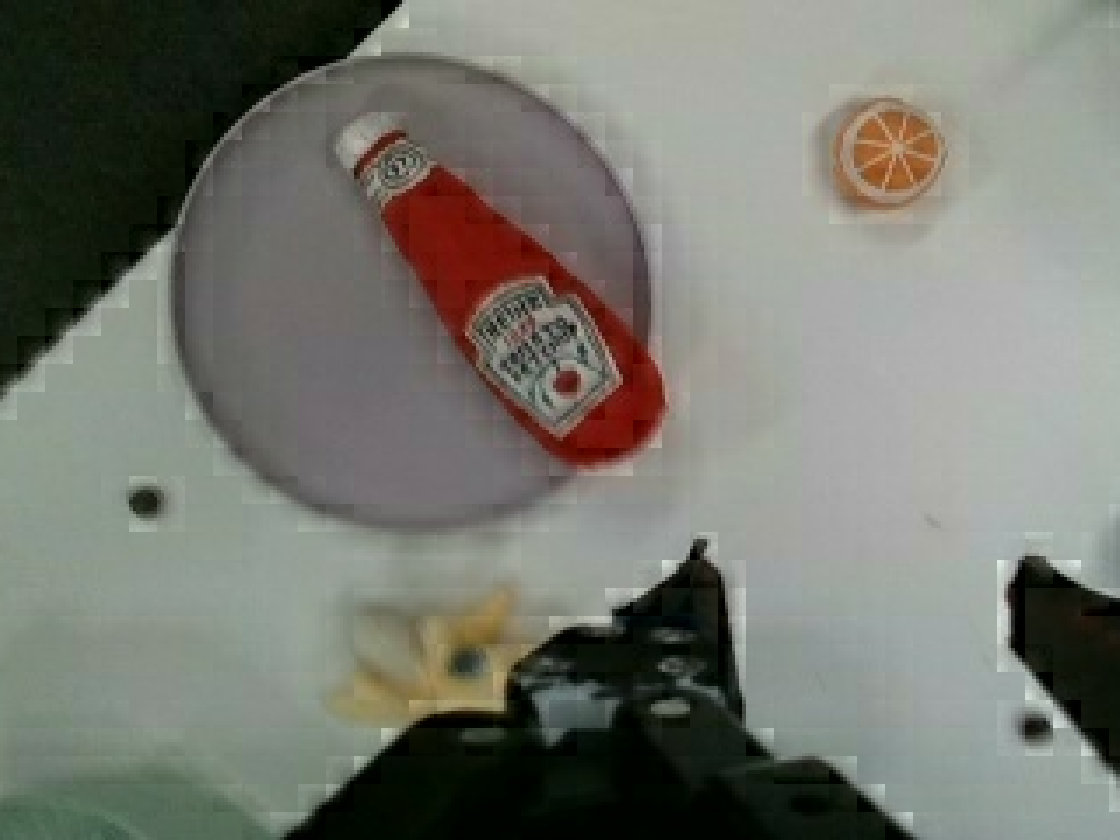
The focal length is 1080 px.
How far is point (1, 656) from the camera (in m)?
0.53
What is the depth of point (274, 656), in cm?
54.0
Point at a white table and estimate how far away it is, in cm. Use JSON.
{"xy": [887, 351], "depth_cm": 55.3}
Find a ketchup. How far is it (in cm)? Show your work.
Location: (512, 295)
Endpoints: (337, 138), (642, 442)
Span in pixels = √((642 − 337)² + (442 − 138)²) = 431 px
Physical span ≈ 20.5 cm
Depth = focal length × physical span / span in pixels = 1080 × 20.5 / 431 = 51.4 cm
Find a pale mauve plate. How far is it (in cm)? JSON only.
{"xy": [288, 351], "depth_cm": 53.3}
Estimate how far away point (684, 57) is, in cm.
53.6
